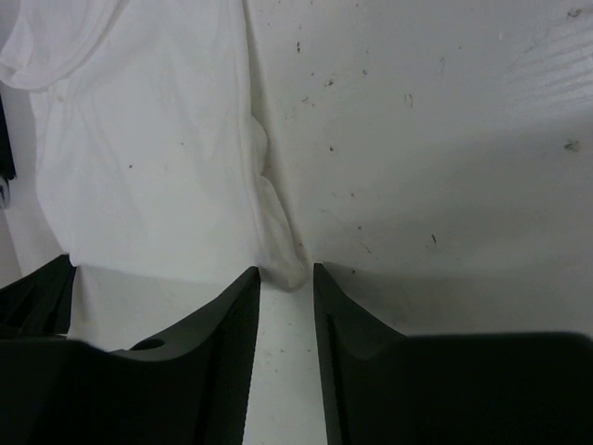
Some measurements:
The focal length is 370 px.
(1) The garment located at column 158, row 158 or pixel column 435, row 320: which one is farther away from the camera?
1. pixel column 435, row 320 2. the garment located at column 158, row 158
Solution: 2
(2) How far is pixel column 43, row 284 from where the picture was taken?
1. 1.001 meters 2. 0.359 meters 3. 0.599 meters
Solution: 2
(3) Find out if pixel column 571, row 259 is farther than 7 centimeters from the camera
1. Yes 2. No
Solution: 1
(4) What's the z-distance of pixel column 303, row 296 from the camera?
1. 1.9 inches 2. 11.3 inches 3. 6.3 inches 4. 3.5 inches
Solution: 3
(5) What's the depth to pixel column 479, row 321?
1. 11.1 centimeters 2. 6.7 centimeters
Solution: 1
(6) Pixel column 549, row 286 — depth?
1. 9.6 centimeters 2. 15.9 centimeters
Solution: 1
